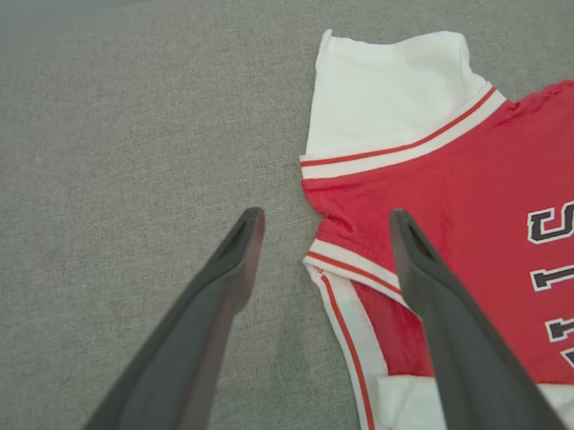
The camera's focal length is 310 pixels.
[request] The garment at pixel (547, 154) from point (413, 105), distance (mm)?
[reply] Somewhere around 106 mm.
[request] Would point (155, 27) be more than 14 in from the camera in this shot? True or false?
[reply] False.
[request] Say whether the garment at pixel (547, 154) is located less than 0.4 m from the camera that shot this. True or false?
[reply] True.
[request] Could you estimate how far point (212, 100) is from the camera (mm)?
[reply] Around 244 mm.
